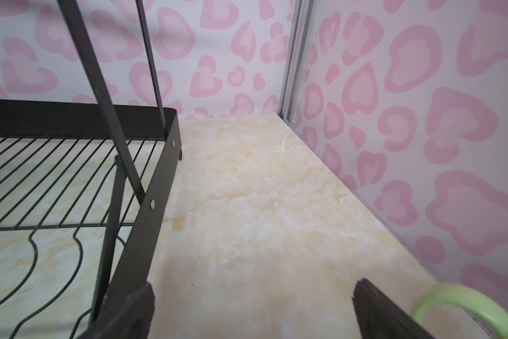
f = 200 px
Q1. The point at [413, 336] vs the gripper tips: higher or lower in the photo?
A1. Lower.

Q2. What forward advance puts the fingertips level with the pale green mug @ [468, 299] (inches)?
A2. 0.2 in.

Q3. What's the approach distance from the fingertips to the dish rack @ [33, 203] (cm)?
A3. 11.8 cm.

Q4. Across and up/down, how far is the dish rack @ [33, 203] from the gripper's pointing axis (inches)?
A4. Left 9.4 in / down 1.3 in.

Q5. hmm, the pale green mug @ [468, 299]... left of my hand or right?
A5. Right.

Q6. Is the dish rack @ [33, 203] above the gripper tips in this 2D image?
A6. Yes.

